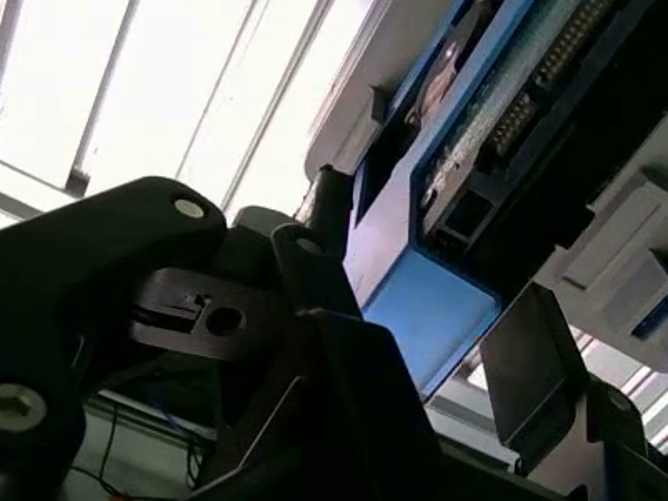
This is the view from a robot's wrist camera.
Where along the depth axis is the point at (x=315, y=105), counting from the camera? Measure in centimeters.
I'd say 26.8 cm.
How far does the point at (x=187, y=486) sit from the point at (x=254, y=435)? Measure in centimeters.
Around 133.1 cm.
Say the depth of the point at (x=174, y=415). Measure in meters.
Maybe 1.137 m.
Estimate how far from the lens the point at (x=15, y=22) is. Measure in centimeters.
26.3 cm or so.
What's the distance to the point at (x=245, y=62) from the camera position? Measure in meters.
It's roughly 0.263 m from the lens.
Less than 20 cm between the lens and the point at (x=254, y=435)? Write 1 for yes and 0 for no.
1
